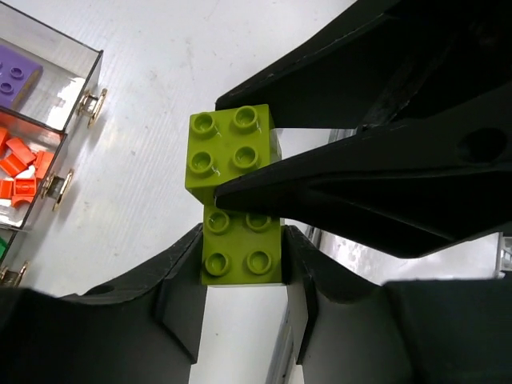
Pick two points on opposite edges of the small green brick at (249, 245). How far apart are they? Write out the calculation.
Actual size: about 3.0 cm
Edge pixels: (203, 245), (280, 245)
Apparent size = 280 - 203 = 77 px
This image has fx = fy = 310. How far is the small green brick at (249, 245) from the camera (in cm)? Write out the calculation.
Depth = focal length * actual size / apparent size = 310 * 3.0 / 77 = 12.1 cm
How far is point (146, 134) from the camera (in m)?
0.337
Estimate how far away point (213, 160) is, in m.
0.110
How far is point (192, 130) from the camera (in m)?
0.116
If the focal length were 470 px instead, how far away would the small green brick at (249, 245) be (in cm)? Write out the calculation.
Depth = focal length * actual size / apparent size = 470 * 3.0 / 77 = 18.3 cm
